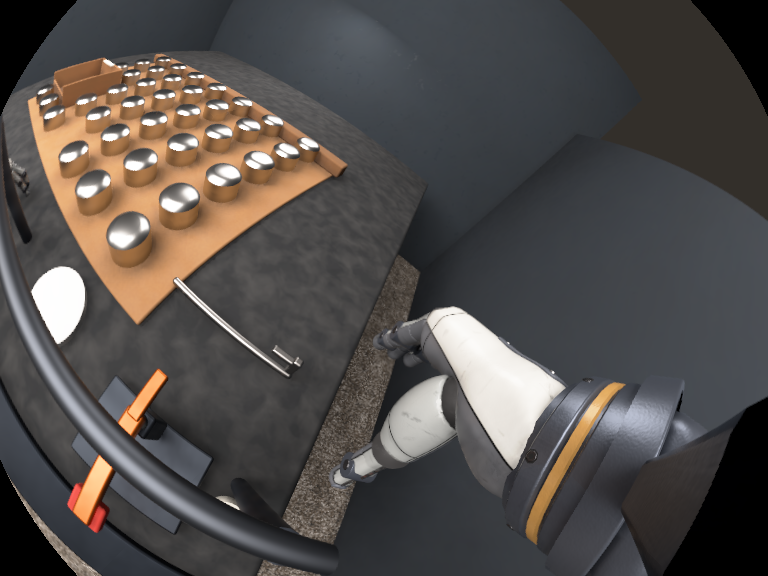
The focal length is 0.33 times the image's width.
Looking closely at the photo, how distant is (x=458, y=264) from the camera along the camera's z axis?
1.60m

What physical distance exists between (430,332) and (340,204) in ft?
2.30

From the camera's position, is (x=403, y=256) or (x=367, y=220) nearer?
(x=367, y=220)

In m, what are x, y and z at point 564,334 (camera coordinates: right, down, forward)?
(0.531, 0.137, 0.606)

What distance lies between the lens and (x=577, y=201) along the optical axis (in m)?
0.86

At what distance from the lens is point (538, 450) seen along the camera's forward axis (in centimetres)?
4.7

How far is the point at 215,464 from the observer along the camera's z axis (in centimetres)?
23.4

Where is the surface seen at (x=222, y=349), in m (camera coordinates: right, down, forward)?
(-0.255, 0.097, 0.336)

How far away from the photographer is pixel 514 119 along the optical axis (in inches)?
48.57

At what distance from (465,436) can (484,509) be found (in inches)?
26.04

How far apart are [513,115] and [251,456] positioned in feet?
6.38

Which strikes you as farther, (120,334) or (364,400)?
(364,400)

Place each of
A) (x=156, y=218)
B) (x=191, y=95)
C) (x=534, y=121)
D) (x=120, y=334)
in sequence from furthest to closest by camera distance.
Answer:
(x=534, y=121) > (x=191, y=95) > (x=156, y=218) > (x=120, y=334)

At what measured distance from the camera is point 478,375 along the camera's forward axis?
0.08 m

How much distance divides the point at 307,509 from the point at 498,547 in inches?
30.37

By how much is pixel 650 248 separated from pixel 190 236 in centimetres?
114.3

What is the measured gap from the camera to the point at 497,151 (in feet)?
4.62

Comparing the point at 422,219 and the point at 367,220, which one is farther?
the point at 422,219

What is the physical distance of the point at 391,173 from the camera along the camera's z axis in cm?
117.0

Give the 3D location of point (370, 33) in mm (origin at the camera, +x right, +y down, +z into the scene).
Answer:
(-90, -1693, 1076)

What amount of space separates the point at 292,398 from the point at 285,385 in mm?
24

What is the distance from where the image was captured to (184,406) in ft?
0.83

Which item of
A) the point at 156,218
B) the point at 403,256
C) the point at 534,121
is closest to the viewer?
the point at 156,218
